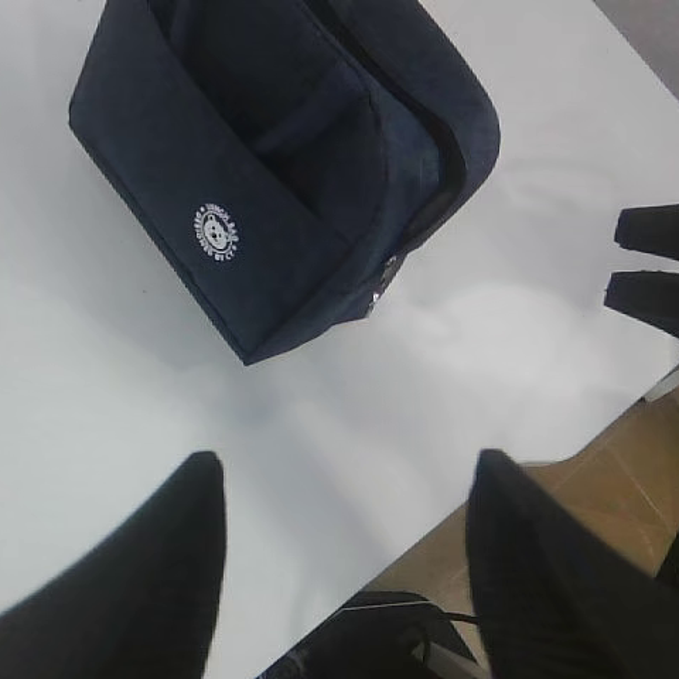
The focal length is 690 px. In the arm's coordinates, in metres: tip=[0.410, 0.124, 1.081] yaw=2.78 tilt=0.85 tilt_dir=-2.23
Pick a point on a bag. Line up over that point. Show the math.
Bag: at (280, 157)
Where the gripper would land: (161, 602)
Offset right in the picture: about 0.027 m
Offset up in the picture: about 0.227 m
Picture right, in the arm's axes = (cos(yaw), sin(yaw)) = (cos(2.78), sin(2.78)) = (-0.935, 0.354)
Picture up, in the arm's axes = (-sin(yaw), cos(yaw)) = (-0.354, -0.935)
Move = offset right * picture right + offset up * picture up = 0.027 * (-0.935, 0.354) + 0.227 * (-0.354, -0.935) = (-0.106, -0.203) m
New position = tip + move = (0.410, 0.124) + (-0.106, -0.203) = (0.304, -0.079) m
Length of the move = sqrt((-0.106)^2 + (-0.203)^2) = 0.229 m
Lined up already (within 0.02 m)? 0.229 >= 0.02, so no
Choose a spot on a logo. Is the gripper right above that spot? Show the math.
Logo: at (215, 235)
Where the gripper would land: (161, 602)
Offset right in the picture: about 0.004 m
Offset up in the picture: about 0.212 m
Picture right, in the arm's axes = (cos(yaw), sin(yaw)) = (cos(2.78), sin(2.78)) = (-0.935, 0.354)
Picture up, in the arm's axes = (-sin(yaw), cos(yaw)) = (-0.354, -0.935)
Move = offset right * picture right + offset up * picture up = 0.004 * (-0.935, 0.354) + 0.212 * (-0.354, -0.935) = (-0.079, -0.197) m
New position = tip + move = (0.410, 0.124) + (-0.079, -0.197) = (0.331, -0.073) m
Length of the move = sqrt((-0.079)^2 + (-0.197)^2) = 0.212 m
Lined up (within 0.02 m)? 0.212 >= 0.02, so no
